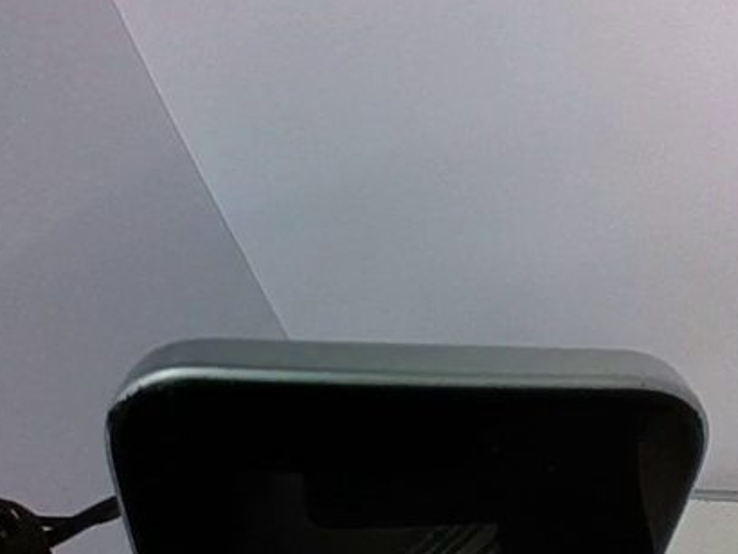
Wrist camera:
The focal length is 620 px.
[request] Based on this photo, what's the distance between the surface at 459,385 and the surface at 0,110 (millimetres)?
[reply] ~630 millimetres
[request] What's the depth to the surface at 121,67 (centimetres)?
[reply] ~65 centimetres
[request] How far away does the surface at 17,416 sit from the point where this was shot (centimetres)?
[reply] ~52 centimetres
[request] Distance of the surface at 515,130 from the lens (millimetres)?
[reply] ~485 millimetres
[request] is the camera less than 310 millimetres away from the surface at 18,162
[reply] no
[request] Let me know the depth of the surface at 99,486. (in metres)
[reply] ~0.58 metres
